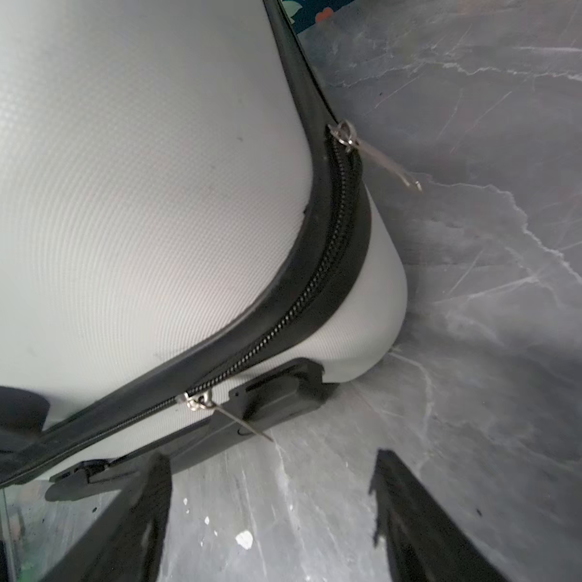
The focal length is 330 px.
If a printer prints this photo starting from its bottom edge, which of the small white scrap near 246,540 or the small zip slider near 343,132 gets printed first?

The small white scrap

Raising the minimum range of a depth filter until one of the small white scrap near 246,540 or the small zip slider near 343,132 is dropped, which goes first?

The small zip slider

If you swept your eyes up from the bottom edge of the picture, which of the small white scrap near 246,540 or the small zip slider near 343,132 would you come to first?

The small white scrap

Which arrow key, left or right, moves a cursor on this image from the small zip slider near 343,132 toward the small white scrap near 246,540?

Left

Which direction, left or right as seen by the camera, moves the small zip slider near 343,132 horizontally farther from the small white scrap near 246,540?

Right

